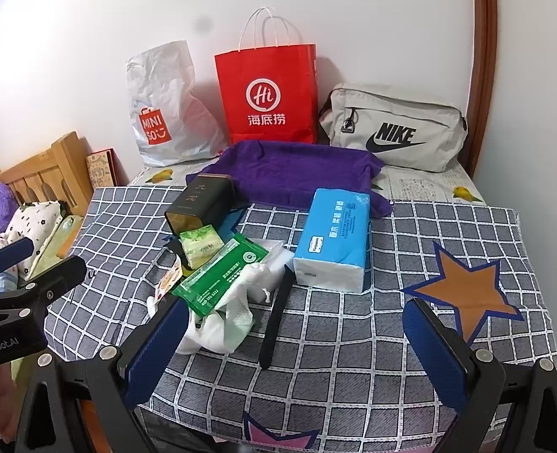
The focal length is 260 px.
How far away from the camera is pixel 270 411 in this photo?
0.219 metres

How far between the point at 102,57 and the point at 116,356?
40.23 inches

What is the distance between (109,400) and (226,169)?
0.570 meters

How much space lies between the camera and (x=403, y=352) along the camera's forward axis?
245mm

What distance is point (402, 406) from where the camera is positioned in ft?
0.659

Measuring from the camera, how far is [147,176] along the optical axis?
64.4 cm

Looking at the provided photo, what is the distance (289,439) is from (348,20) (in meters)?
0.836

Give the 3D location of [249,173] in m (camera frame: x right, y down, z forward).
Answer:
(-0.068, -0.120, 0.579)

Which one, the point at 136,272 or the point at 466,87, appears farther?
the point at 466,87

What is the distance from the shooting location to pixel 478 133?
575mm

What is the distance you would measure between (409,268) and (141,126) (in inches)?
27.20

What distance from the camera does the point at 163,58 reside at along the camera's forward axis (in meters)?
0.462

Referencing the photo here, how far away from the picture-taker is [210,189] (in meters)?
0.438

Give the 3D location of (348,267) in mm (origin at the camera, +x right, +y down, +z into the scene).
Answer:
(83, 49, 298)

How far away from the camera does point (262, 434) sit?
20.7 centimetres

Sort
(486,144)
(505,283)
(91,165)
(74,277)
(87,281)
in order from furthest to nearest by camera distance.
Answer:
1. (91,165)
2. (486,144)
3. (87,281)
4. (505,283)
5. (74,277)

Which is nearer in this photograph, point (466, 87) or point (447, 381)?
point (447, 381)

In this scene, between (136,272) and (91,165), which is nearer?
(136,272)

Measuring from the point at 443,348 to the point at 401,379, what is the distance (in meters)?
0.213

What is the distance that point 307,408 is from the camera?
216 millimetres

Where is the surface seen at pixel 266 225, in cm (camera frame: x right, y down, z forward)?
(-2.1, -0.1, 44.5)

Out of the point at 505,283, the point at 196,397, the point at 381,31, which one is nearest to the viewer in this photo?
the point at 196,397

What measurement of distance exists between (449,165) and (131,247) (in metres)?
0.770
